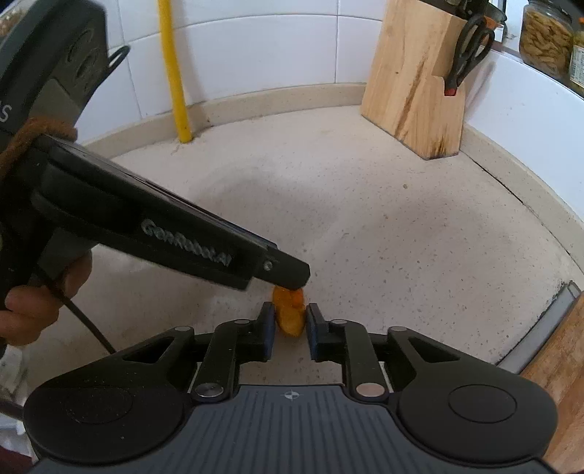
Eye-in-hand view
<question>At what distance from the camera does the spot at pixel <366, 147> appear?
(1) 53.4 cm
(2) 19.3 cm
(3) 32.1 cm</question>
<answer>(3)</answer>
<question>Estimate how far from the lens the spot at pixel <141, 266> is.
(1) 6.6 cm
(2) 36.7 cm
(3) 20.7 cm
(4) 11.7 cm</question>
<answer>(3)</answer>
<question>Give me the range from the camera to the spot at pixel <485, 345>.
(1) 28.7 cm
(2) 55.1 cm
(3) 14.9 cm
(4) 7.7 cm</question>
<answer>(3)</answer>
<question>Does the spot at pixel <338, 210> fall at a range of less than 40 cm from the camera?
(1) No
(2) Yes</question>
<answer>(2)</answer>
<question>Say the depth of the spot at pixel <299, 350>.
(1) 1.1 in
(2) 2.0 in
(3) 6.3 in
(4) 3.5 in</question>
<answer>(3)</answer>
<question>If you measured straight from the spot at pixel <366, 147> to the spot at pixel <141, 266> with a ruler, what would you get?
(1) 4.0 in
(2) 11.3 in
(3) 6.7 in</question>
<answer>(2)</answer>
